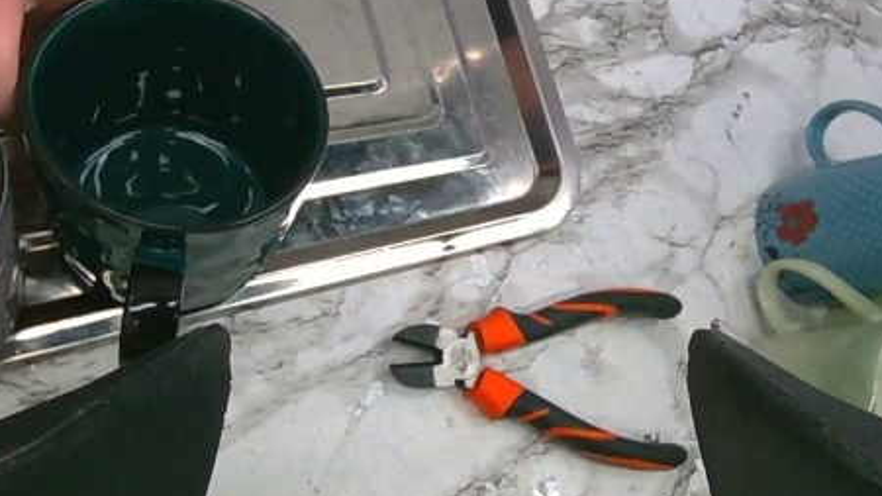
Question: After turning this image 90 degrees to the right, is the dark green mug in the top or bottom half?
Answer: top

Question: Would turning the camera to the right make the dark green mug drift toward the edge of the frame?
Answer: yes

